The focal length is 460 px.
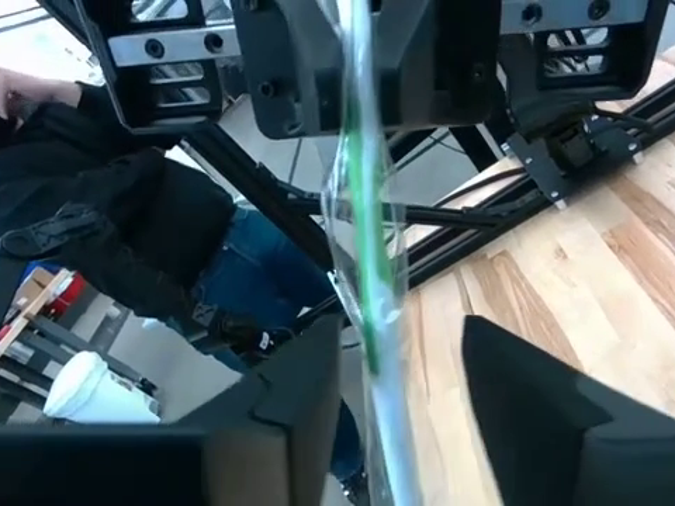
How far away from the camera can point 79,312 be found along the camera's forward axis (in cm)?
358.0

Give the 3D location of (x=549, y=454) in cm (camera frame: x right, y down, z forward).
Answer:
(3.1, 2.9, 6.4)

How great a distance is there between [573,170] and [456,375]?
0.32 metres

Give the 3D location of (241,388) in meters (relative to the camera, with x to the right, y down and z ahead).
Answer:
(-0.014, 0.020, 0.069)

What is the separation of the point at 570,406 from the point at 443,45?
0.359 ft

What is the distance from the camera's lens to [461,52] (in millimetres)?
134

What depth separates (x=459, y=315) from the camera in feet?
1.97

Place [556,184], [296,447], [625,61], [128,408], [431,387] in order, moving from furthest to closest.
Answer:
[128,408]
[556,184]
[431,387]
[625,61]
[296,447]

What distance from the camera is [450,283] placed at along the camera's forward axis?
65.5cm

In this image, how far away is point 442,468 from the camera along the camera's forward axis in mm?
472

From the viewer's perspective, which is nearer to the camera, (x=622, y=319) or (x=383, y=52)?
(x=383, y=52)

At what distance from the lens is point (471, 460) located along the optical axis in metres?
0.46

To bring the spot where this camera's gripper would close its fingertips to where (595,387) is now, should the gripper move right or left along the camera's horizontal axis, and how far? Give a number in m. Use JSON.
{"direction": "right", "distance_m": 0.024}

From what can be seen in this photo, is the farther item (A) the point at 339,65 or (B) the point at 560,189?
(B) the point at 560,189

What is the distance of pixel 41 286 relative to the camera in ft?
10.12

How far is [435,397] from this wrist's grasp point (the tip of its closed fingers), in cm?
46.9

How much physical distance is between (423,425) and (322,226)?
1.052ft

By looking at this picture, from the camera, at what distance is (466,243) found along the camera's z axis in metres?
0.66

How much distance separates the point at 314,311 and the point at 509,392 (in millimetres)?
753

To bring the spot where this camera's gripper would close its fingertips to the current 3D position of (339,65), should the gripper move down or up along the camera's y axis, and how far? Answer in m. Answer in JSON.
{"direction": "up", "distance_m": 0.055}

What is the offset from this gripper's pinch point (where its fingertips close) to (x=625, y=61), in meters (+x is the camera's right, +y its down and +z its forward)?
(0.081, -0.084, 0.040)

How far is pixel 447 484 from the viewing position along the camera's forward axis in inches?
17.98

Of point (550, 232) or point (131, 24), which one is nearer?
point (131, 24)

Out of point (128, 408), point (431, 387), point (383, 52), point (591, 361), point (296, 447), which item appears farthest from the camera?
point (128, 408)

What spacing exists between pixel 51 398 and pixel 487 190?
2.83 meters

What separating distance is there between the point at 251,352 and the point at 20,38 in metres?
3.70

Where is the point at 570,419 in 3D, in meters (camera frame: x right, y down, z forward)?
(0.031, 0.022, 0.059)
